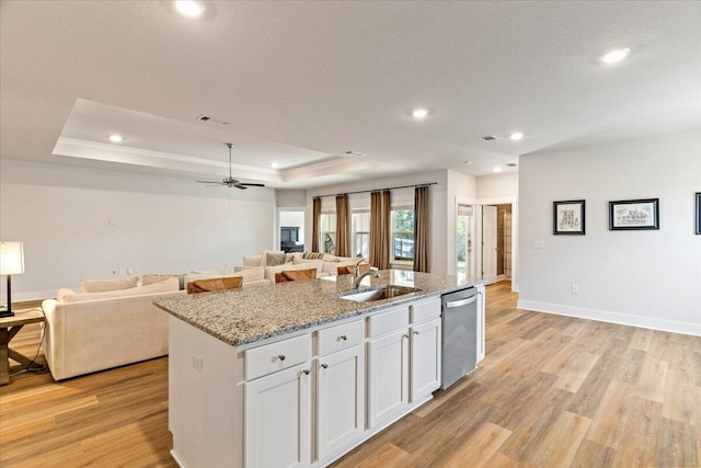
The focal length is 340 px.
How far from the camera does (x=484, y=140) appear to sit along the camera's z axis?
4.73 meters

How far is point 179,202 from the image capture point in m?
7.99

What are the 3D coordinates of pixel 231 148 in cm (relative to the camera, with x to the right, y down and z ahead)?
(-212, -152, 604)

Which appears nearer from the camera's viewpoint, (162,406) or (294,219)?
(162,406)

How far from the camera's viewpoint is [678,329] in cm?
442

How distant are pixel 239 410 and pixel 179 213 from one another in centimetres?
751

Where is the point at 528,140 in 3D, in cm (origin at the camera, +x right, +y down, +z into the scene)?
(249, -130, 474)

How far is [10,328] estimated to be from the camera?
10.5 feet

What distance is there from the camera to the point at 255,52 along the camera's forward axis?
93.7 inches

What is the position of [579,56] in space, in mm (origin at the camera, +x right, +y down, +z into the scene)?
(1648, -1274, 2430)

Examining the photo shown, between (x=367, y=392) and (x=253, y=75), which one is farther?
(x=253, y=75)

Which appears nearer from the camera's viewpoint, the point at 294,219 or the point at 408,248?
the point at 408,248

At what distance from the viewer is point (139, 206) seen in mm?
7418

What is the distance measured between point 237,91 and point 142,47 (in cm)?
86

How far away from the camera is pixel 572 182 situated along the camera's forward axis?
527 centimetres

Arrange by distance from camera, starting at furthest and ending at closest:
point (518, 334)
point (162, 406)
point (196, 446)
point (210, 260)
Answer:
point (210, 260) > point (518, 334) > point (162, 406) > point (196, 446)

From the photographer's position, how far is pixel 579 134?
4.44 m

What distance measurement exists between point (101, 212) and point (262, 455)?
23.8 feet

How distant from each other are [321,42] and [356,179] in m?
5.89

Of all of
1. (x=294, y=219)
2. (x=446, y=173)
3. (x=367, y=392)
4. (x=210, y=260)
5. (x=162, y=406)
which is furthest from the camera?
(x=294, y=219)

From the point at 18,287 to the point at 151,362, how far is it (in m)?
4.63

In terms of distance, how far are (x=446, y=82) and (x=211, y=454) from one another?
10.0 feet

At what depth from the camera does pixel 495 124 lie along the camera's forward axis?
3982 mm
